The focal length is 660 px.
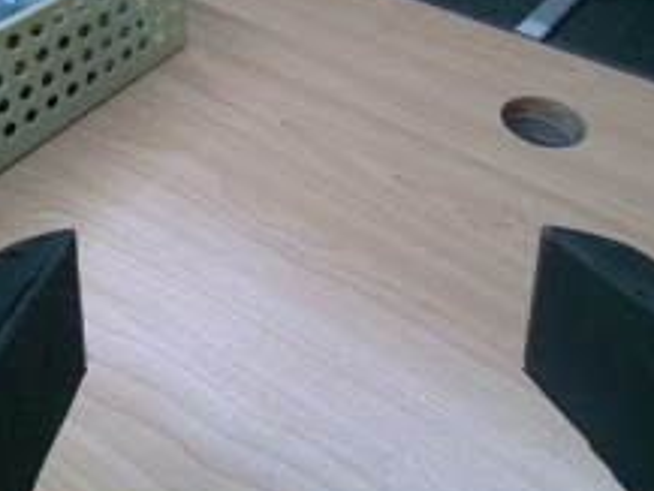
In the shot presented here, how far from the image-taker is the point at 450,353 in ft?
0.970

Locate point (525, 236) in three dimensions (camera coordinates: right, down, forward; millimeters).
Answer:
(99, -5, 347)

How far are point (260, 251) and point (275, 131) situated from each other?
9.3cm

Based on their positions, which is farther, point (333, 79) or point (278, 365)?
point (333, 79)

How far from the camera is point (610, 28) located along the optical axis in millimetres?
1825

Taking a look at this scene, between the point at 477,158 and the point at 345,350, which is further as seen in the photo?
the point at 477,158

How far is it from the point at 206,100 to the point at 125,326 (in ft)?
0.550

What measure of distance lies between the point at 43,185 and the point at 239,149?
0.109 meters

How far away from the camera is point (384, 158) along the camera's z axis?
1.238 ft

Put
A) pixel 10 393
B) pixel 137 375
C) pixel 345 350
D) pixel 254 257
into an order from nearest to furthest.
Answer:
pixel 10 393 → pixel 137 375 → pixel 345 350 → pixel 254 257

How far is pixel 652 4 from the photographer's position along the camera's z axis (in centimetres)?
192.8

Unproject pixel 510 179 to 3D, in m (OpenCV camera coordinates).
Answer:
(0.099, -0.037, 0.375)

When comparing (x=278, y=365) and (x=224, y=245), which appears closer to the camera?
(x=278, y=365)

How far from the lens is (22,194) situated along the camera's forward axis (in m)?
0.328

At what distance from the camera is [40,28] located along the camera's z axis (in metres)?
0.311

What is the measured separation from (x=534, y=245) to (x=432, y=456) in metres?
0.131

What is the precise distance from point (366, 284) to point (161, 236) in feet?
0.338

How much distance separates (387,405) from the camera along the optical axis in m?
0.276

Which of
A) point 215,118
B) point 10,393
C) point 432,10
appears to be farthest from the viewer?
point 432,10

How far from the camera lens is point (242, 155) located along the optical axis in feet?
1.201

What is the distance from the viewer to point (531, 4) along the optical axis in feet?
6.238

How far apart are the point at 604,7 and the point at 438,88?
1720mm

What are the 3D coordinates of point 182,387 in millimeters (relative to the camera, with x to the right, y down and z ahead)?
(-60, 59, 269)
